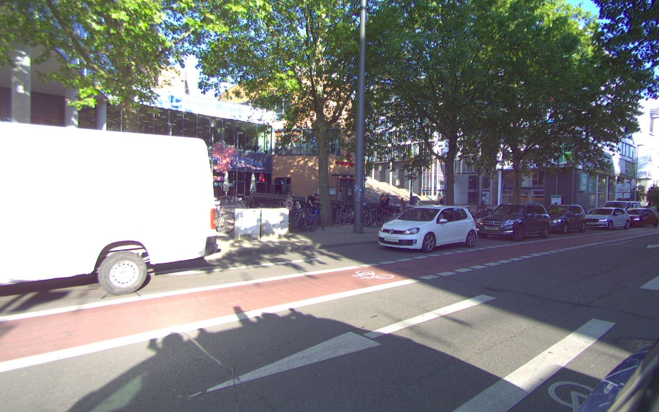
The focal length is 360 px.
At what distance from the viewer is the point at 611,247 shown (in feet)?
42.4

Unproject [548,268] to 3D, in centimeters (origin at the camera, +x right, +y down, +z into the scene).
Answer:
(505, 139, 839)

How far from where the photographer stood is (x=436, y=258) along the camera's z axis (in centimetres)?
979

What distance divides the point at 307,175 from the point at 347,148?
2666 centimetres

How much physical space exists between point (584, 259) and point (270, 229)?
30.8 feet

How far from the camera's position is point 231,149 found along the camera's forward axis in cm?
4288

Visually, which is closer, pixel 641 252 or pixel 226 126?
pixel 641 252

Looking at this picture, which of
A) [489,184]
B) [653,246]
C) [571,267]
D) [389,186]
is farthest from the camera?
[389,186]

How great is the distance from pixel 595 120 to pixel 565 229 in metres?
10.3

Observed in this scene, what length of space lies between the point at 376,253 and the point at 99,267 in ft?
23.0

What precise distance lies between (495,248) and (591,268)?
3.78 meters

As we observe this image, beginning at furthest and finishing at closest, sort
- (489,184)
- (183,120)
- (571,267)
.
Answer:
1. (489,184)
2. (183,120)
3. (571,267)

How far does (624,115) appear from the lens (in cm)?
2569

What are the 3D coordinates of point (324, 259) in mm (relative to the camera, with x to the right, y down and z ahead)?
(-130, 1329, 9263)

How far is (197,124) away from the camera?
1854 inches

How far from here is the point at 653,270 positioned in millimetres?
8302

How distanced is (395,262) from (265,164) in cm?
3851

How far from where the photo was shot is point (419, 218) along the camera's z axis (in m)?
11.9

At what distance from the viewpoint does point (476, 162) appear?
3564cm

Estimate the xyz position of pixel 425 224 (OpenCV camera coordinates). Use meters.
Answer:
(2.97, 0.56, 11.22)

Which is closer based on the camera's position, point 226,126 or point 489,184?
point 226,126

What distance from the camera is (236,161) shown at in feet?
142

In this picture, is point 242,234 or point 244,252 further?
point 242,234
